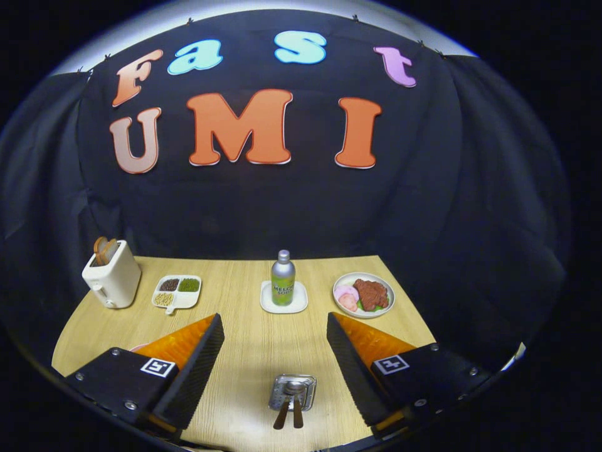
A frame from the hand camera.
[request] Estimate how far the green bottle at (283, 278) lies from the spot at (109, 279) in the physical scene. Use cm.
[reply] 48.3 cm.
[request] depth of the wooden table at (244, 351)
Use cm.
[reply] 37.9 cm.
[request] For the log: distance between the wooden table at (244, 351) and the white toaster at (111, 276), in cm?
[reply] 42.6 cm.
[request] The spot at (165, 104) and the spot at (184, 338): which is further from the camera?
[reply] The spot at (165, 104).
